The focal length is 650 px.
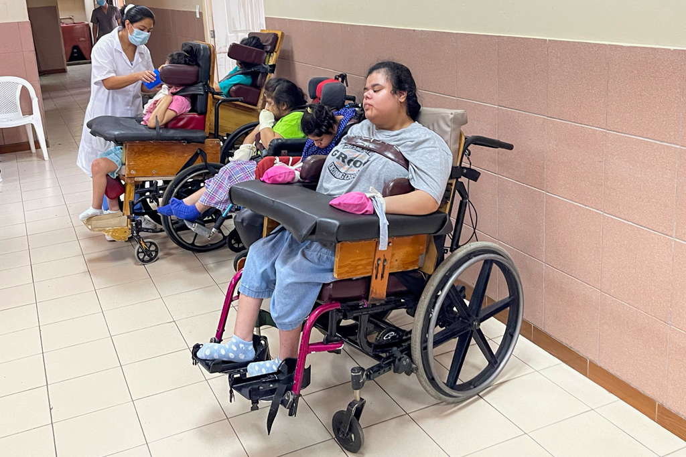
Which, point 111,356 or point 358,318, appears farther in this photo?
point 111,356

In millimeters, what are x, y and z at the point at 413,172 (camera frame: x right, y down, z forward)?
(227, -183, 2102)

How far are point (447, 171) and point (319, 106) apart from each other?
0.78 meters

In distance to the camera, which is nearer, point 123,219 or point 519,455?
point 519,455

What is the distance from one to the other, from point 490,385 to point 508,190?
78cm

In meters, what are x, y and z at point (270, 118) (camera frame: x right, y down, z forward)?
(-0.38, -0.58, 3.44)

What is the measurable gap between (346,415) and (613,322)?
0.98 meters

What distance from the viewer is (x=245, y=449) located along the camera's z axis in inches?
83.0

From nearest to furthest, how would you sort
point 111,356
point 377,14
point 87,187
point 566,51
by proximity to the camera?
point 566,51
point 111,356
point 377,14
point 87,187

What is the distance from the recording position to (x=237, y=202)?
2188mm

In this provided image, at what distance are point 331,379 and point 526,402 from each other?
721 millimetres

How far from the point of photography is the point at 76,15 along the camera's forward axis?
49.0 ft

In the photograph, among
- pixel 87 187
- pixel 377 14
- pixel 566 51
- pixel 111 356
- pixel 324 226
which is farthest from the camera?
pixel 87 187

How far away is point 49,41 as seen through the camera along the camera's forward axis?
1147 centimetres

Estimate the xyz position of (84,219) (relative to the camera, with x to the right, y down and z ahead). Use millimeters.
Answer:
(-1436, -52, 3592)

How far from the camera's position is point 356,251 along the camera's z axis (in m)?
1.98

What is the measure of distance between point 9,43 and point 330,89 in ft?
15.0

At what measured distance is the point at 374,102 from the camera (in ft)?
7.29

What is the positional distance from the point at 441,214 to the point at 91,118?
2.80 m

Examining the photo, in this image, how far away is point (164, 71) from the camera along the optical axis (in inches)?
137

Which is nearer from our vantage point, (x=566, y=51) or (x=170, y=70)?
(x=566, y=51)

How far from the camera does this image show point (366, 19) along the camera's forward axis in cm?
334

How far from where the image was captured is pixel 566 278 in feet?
7.89
